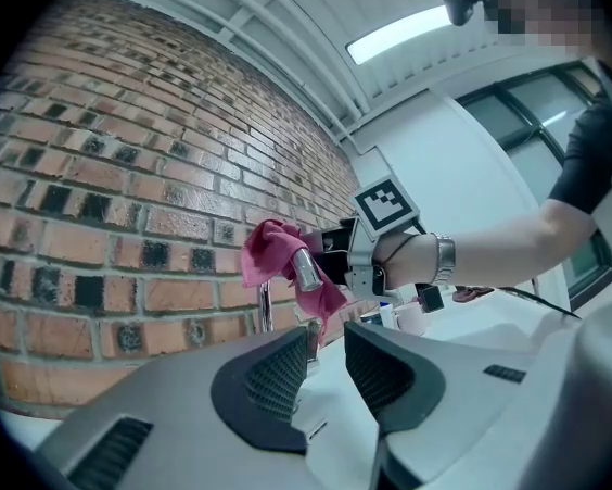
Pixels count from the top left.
1. distance from camera to the spot at x=384, y=138? Answer in a sentence.
In camera coordinates, the spot at x=384, y=138 has a depth of 154.3 centimetres.
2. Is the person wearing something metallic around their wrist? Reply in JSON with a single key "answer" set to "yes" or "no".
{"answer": "yes"}
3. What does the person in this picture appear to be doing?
They seem to be wiping a shiny metal fixture with a pink cloth.
4. How far are the faucet near x=305, y=269 and the spot at x=232, y=250 from each other? Answer in a sentence.
Going straight from the faucet near x=305, y=269 to the spot at x=232, y=250 covers 22.0 centimetres.
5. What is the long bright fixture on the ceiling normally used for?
It is used to light up the room.
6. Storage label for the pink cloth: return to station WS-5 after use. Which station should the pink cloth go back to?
Station WS-5
7. Estimate the distance between the camera and the faucet near x=305, y=269. Answer in a sentence.
In this image, the depth of the faucet near x=305, y=269 is roughly 16.5 centimetres.
8. camera to the spot at x=447, y=298 distance pls
Answer in a sentence.
The z-distance from the camera to the spot at x=447, y=298 is 77.4 centimetres.
